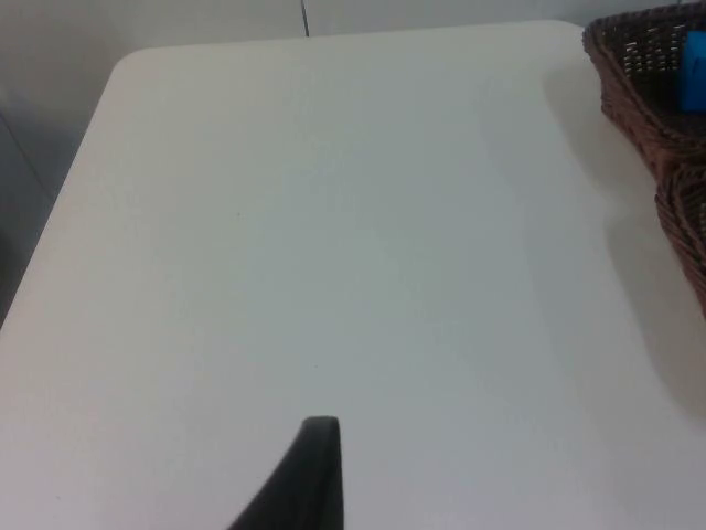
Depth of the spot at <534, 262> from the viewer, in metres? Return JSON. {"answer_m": 0.517}
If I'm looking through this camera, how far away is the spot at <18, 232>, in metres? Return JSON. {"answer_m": 0.979}
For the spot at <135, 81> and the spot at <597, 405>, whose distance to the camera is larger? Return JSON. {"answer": "spot at <135, 81>"}
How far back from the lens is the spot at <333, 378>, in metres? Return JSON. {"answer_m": 0.464}
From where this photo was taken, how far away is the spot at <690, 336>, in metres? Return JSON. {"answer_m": 0.463}
